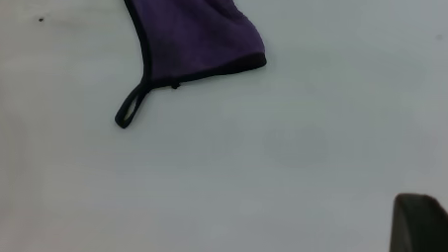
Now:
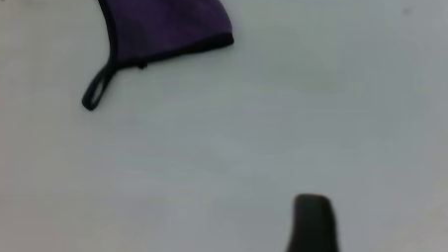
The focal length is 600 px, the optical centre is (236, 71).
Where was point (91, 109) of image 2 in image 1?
[124, 126]
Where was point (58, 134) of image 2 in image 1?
[91, 150]
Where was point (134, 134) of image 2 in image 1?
[166, 152]
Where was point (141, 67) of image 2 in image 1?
[175, 87]
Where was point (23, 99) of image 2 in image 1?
[57, 115]
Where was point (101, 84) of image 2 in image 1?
[134, 103]
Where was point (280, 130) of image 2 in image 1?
[313, 151]
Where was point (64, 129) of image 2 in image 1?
[97, 146]
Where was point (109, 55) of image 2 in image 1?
[142, 75]
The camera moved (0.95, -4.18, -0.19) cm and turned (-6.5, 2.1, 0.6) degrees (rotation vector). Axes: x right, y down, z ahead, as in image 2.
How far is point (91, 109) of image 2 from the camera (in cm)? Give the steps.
In image 1: (124, 126)
Lens distortion: small
Without the rotation = (124, 126) rotated by (6.5, -2.1, -0.6) degrees = (102, 59)
Disparity in y = 59 - 109 = -50 px
Pixels from centre = 59 - 71 = -12 px
Depth = (focal length * move down - pixels from centre * move ahead) / disparity = (600 * (-4.18) - (-12) * (-0.19)) / (-50) = (-2508 - 2.28) / (-50) = -2510.28 / (-50) = 50.2 cm
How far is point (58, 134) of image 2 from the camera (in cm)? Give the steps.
In image 1: (91, 150)
Lens distortion: small
Without the rotation = (91, 150) rotated by (6.5, -2.1, -0.6) degrees = (69, 84)
Disparity in y = 84 - 134 = -50 px
Pixels from centre = 84 - 71 = 13 px
Depth = (focal length * move down - pixels from centre * move ahead) / disparity = (600 * (-4.18) - 13 * (-0.19)) / (-50) = (-2508 - (-2.47)) / (-50) = -2505.53 / (-50) = 50.1 cm
